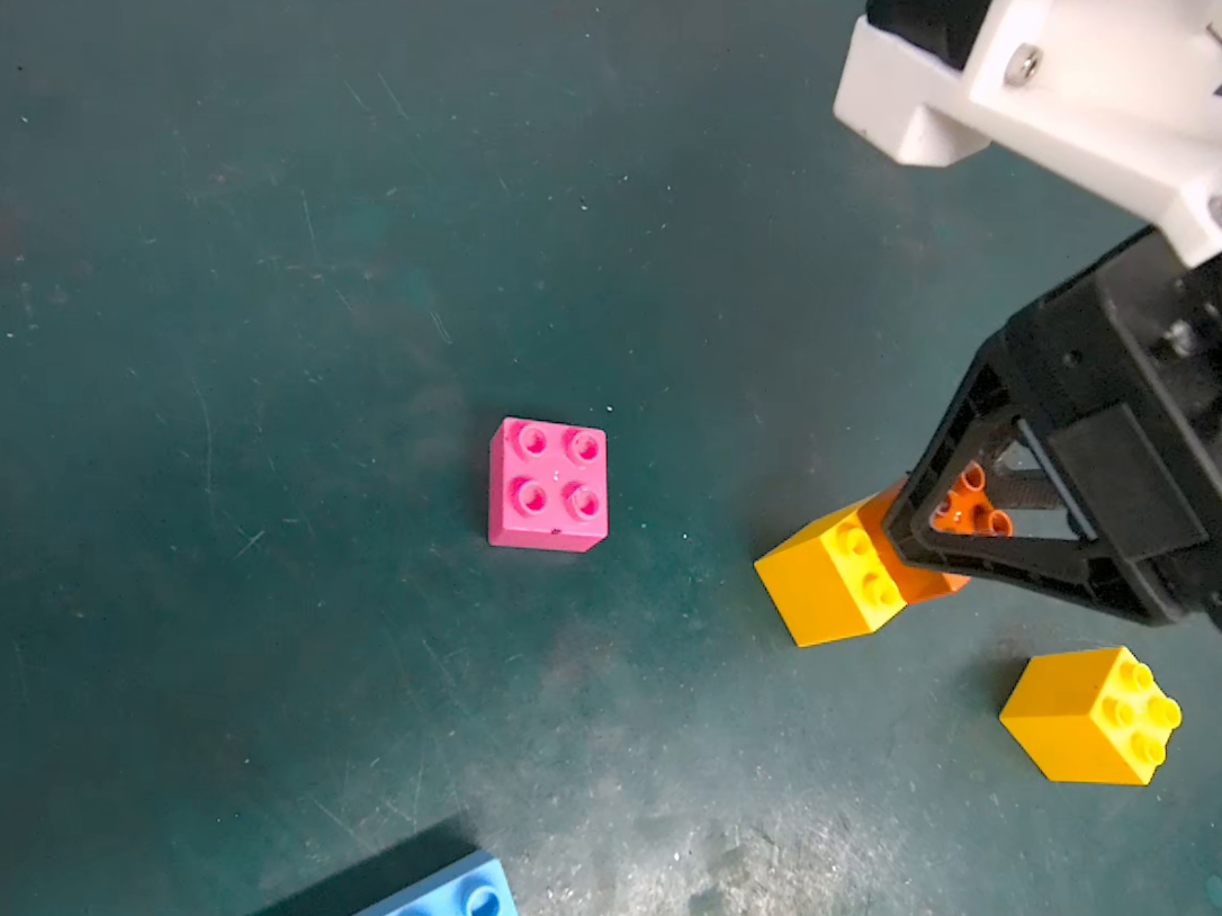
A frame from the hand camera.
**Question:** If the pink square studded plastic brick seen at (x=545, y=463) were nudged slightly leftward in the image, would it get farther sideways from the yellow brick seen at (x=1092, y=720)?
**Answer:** Yes.

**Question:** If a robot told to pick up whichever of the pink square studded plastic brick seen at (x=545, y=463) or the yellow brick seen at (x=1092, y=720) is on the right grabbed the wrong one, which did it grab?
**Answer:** The pink square studded plastic brick.

